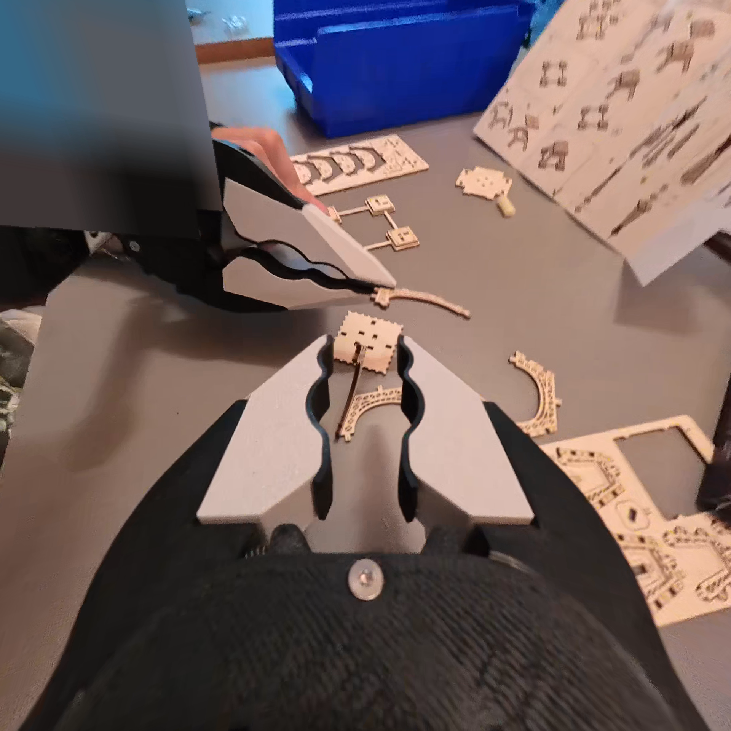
**Question:** For my depth test, please say which of the grey desk near [554, 284] and the blue plastic bin near [395, 67] is the farther object. Return JSON.
**Answer:** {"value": "blue plastic bin"}

**Question:** distance from the blue plastic bin near [395, 67] to the grey desk near [554, 284], in mm? Return JSON.
**Answer:** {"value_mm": 325}

**Question:** Taking depth into account, what's the distance between the spot at pixel [157, 516] and the spot at pixel [241, 25], in mm? Return JSON.
**Answer:** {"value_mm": 888}

